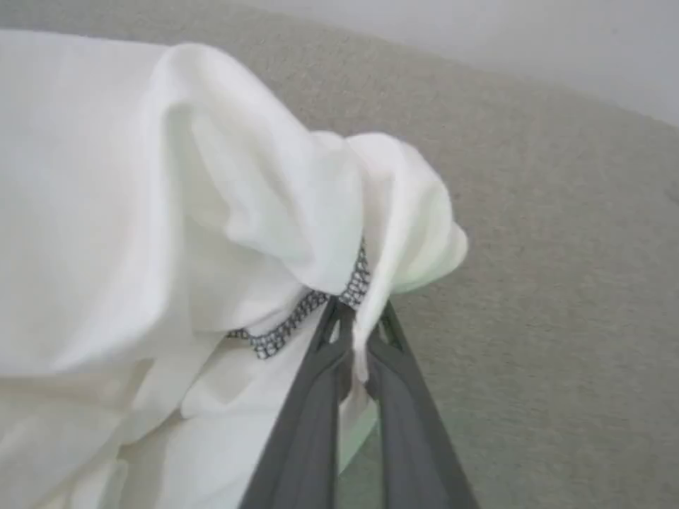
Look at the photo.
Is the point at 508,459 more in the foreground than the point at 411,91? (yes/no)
Yes.
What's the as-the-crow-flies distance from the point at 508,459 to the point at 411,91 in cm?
20.9cm.
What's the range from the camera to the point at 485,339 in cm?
15.7cm.
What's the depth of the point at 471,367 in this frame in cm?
15.1cm.
